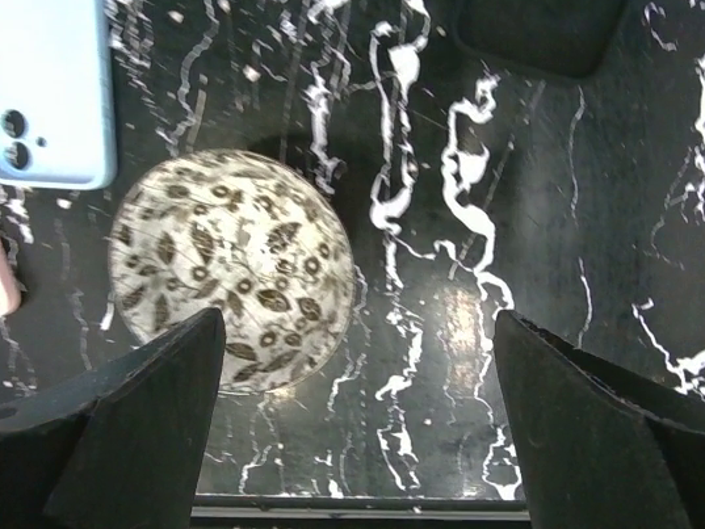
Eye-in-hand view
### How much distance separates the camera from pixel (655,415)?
It's roughly 7.4 cm from the lens.

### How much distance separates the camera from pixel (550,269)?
It's roughly 27.1 cm from the lens.

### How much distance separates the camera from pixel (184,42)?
It's roughly 26.9 cm from the lens.

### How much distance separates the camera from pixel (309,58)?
It's roughly 26.2 cm from the lens.

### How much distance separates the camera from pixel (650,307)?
It's roughly 26.8 cm from the lens.

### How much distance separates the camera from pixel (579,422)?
It's roughly 8.9 cm from the lens.

